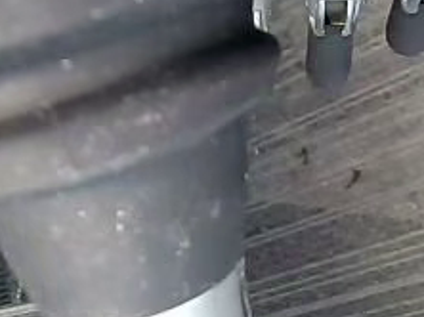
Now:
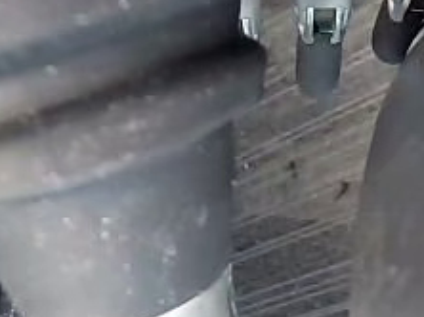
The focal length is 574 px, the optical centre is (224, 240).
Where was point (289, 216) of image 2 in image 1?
[298, 204]
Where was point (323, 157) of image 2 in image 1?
[336, 144]
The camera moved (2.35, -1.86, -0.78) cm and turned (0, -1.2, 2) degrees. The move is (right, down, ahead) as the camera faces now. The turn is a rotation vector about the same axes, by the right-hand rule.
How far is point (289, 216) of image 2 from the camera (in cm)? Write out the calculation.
Same point in image 1: (298, 204)
Lens distortion: small
Corrected for the turn = (298, 204) rotated by (0, 1.2, -2) degrees = (309, 201)
Parallax in x = 309 - 289 = 20 px
Pixels from centre = 309 - 224 = 85 px
Depth = (focal length * move right - pixels from centre * move ahead) / parallax = (574 * 2.35 - 85 * (-0.78)) / 20 = (1348.9 - (-66.3)) / 20 = 1415.2 / 20 = 70.8 cm
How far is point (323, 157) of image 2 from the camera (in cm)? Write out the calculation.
Same point in image 1: (336, 144)
Lens distortion: small
Corrected for the turn = (336, 144) rotated by (0, 1.2, -2) degrees = (345, 140)
Parallax in x = 345 - 323 = 22 px
Pixels from centre = 345 - 224 = 121 px
Depth = (focal length * move right - pixels from centre * move ahead) / parallax = (574 * 2.35 - 121 * (-0.78)) / 22 = (1348.9 - (-94.38)) / 22 = 1443.28 / 22 = 65.6 cm
